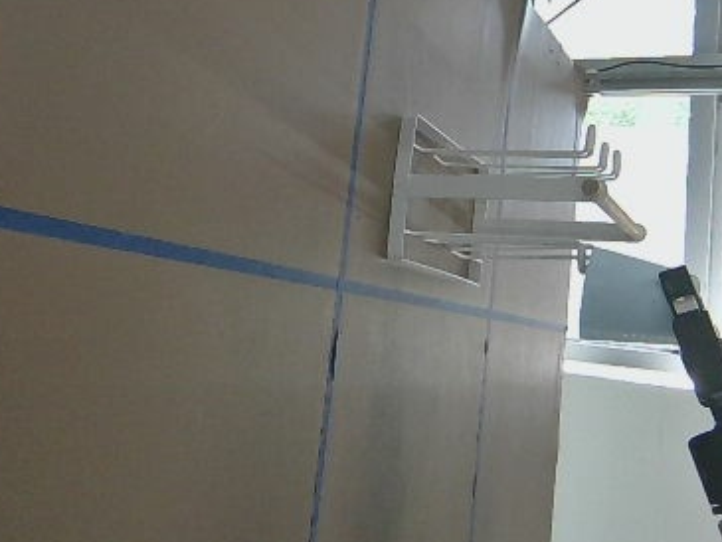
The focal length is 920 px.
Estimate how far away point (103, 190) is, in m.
0.48
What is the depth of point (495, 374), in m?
1.10
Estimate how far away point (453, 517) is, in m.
0.98
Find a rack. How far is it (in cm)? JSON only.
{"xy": [448, 224], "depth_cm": 93.6}
